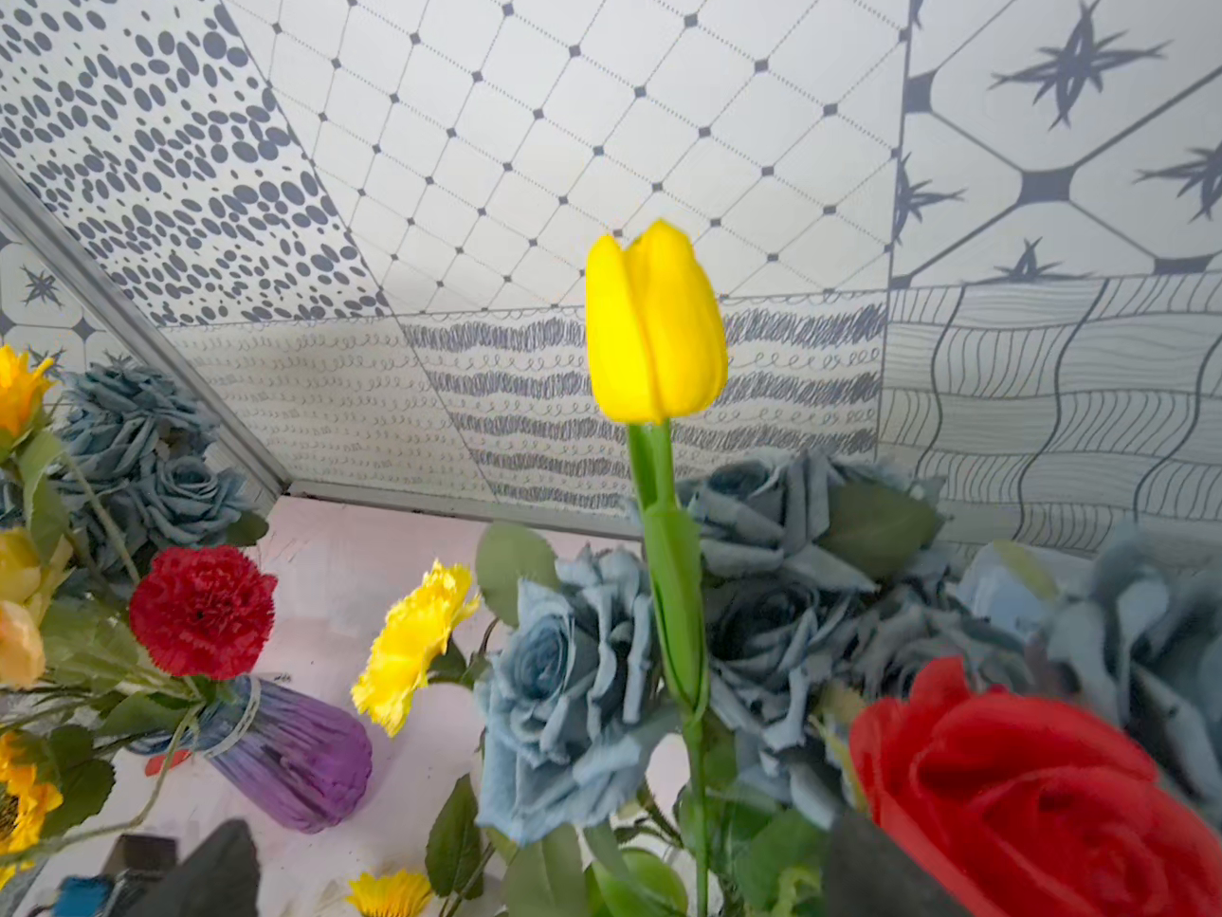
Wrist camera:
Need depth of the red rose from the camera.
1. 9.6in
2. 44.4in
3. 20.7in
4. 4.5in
4.
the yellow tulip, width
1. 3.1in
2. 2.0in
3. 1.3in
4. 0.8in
3.
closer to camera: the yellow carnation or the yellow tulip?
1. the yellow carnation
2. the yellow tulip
2.
